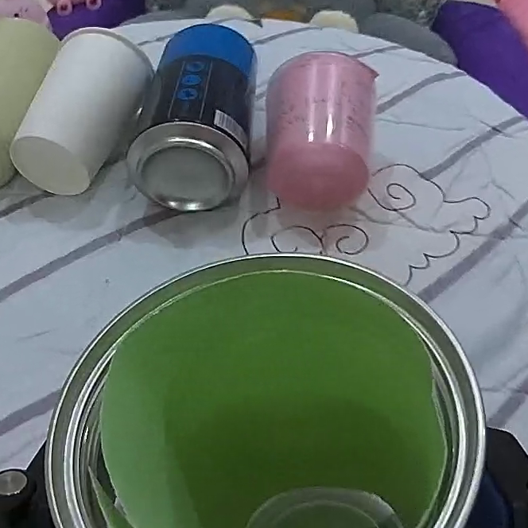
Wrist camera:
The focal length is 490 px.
Q1. Quick check: how far is the blue can seen at x=189, y=150 from the white cup seen at x=91, y=90?
[a] 4 centimetres [b] 8 centimetres [c] 16 centimetres
A1. [b] 8 centimetres

Q2. Determine the physical width of the pink cup seen at x=321, y=100.
[a] 5 centimetres [b] 8 centimetres
A2. [a] 5 centimetres

